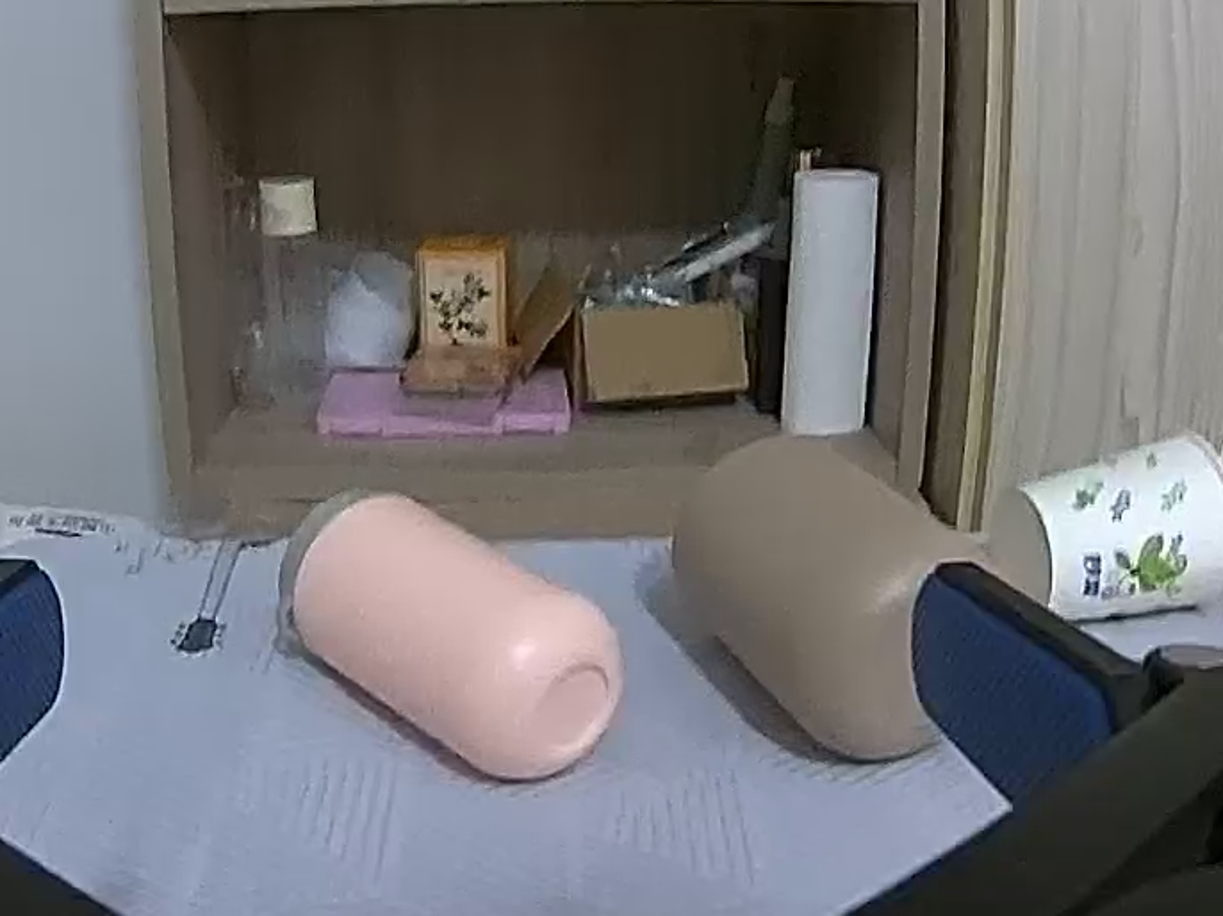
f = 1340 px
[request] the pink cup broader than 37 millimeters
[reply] yes
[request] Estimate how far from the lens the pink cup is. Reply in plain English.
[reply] The range from the camera to the pink cup is 363 millimeters.
